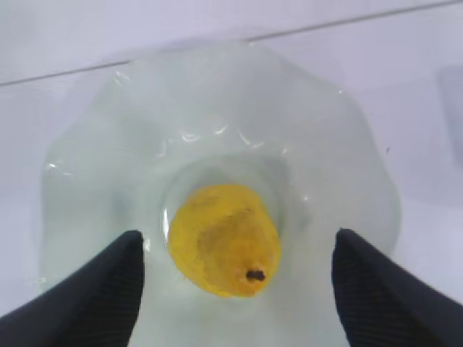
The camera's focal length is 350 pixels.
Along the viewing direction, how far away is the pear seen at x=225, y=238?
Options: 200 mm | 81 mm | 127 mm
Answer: 200 mm
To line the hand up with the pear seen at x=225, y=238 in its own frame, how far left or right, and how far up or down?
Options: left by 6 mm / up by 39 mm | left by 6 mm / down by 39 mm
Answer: left by 6 mm / down by 39 mm
